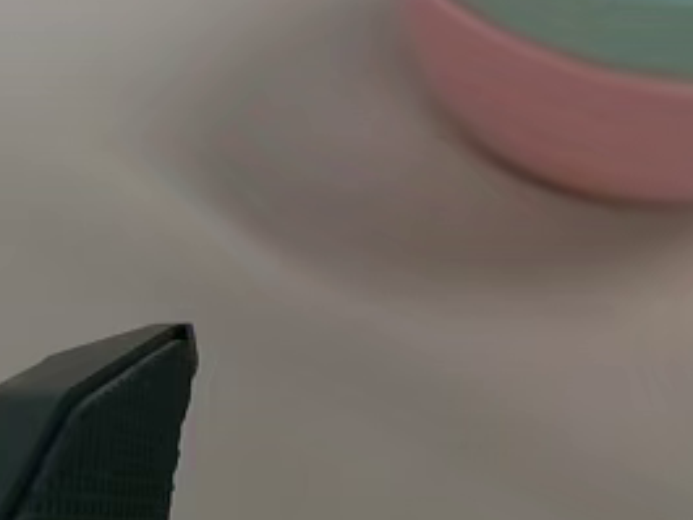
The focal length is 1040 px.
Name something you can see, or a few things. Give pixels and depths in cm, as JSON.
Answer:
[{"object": "pink bowl", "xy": [615, 118], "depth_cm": 21.3}, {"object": "green bowl", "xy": [660, 11], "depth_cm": 19.3}]

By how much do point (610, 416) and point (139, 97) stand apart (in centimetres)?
14.8

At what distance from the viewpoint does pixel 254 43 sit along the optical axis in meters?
0.293

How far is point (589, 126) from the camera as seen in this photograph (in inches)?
8.59

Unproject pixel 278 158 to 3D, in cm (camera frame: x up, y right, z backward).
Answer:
(2.5, -1.6, -25.9)

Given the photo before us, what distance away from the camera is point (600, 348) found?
0.217m

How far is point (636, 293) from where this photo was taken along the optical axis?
228 millimetres

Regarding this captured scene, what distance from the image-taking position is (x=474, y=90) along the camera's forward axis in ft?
0.761

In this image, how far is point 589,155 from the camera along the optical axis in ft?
0.743

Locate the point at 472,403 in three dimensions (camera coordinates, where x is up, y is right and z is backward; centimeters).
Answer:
(-2.9, 2.5, -20.6)

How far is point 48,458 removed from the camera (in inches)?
2.81

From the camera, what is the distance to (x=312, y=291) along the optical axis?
0.746 ft
